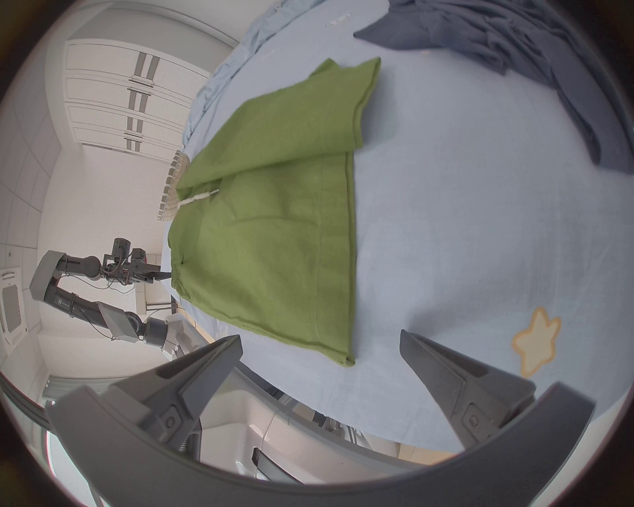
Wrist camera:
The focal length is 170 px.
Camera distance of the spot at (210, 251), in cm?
21.6 cm from the camera.

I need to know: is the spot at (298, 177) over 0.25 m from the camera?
No

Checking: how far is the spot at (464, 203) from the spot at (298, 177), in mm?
Around 124 mm.

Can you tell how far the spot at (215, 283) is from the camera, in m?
Around 0.201 m.

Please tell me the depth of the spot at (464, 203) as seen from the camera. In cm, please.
It's roughly 7.5 cm from the lens.

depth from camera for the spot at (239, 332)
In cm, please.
The camera is 19.9 cm from the spot at (239, 332).

